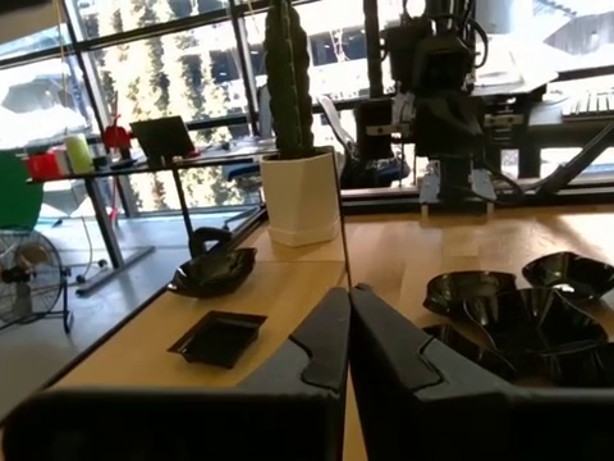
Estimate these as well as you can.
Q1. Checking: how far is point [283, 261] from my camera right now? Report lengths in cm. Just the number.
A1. 61.0

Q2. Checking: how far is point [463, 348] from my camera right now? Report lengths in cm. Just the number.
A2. 33.9

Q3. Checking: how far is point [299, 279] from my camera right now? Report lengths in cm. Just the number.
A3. 50.3

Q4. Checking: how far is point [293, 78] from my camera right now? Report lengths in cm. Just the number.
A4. 58.8

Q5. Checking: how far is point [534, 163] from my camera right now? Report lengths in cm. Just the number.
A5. 99.7

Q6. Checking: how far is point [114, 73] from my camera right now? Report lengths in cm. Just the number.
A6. 336.9

